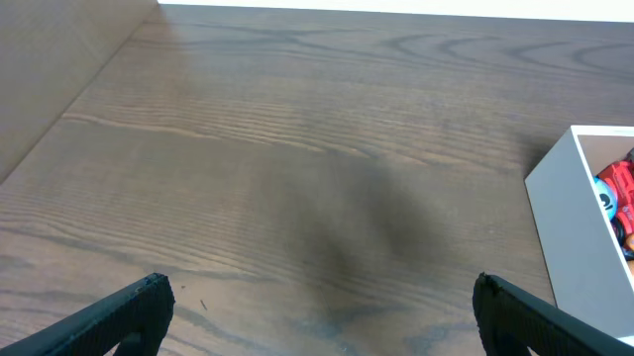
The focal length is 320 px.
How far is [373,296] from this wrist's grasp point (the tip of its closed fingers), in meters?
0.26

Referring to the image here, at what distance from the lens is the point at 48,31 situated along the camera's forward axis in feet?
1.63

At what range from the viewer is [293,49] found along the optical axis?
574 millimetres

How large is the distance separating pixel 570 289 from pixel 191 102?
0.55m

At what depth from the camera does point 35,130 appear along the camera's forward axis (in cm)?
49.8

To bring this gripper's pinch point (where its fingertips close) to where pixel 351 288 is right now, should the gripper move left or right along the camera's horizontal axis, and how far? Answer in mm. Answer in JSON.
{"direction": "right", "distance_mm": 35}

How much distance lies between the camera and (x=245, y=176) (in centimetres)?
43.3

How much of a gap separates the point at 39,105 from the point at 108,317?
60.1 centimetres

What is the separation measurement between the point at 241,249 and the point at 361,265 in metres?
0.14

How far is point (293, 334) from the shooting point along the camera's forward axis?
0.32 metres

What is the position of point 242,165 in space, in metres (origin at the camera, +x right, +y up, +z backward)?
(-0.106, 0.017, -0.444)

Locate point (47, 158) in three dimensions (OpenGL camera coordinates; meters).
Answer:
(-0.411, 0.030, -0.480)

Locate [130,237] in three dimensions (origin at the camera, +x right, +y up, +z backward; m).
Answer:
(-0.235, -0.074, -0.396)

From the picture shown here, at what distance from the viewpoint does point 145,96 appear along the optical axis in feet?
1.77

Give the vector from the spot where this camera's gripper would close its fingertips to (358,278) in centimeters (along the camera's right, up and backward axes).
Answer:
(4.3, -7.5, -25.3)

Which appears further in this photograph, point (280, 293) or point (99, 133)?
point (99, 133)

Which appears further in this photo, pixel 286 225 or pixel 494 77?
pixel 494 77

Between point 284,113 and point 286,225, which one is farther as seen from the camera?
point 284,113

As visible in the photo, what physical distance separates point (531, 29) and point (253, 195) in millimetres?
548

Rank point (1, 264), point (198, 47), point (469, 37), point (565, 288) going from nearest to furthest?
point (565, 288) < point (1, 264) < point (469, 37) < point (198, 47)

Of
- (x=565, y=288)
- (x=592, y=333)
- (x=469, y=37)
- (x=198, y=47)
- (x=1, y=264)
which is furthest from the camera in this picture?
(x=198, y=47)

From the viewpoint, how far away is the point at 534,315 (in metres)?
0.07

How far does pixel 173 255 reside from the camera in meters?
0.38

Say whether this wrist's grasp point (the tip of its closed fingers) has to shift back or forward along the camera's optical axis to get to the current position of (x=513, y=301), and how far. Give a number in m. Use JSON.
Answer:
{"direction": "back", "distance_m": 0.018}

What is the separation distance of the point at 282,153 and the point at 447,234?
0.23 meters

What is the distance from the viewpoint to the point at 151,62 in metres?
0.59

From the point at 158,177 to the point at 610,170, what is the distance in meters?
0.55
